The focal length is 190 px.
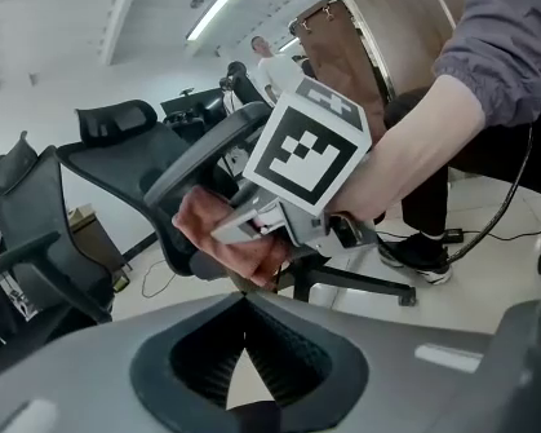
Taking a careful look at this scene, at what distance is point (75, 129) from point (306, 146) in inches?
119.55

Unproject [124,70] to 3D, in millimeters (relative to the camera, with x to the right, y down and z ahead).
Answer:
(-2199, -2251, 2010)

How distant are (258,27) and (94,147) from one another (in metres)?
4.979

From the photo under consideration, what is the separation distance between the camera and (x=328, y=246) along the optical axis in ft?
0.686

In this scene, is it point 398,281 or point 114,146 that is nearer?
point 114,146

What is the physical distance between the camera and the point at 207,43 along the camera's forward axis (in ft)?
9.941

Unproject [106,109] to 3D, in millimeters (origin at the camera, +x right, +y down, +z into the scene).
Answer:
(-627, -412, 528)

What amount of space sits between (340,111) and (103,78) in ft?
11.526

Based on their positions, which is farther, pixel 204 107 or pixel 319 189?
pixel 204 107

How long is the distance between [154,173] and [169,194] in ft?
1.328

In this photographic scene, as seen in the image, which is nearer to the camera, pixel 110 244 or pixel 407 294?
pixel 407 294

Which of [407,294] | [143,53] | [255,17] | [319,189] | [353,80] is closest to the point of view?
[319,189]

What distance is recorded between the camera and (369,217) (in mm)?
190

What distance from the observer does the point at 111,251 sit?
165.7 centimetres

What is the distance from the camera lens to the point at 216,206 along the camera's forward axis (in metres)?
0.228

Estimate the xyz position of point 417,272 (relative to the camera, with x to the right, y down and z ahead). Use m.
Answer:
(0.525, 0.203, 0.619)

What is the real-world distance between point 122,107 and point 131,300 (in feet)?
4.702

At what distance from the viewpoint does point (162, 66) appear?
8.169ft

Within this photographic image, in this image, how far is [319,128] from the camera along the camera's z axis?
11.4cm

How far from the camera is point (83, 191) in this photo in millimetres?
1700

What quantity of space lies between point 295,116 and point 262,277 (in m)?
0.183

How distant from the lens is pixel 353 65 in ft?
2.391

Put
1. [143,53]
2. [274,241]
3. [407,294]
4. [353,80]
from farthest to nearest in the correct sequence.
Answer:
[143,53], [353,80], [407,294], [274,241]
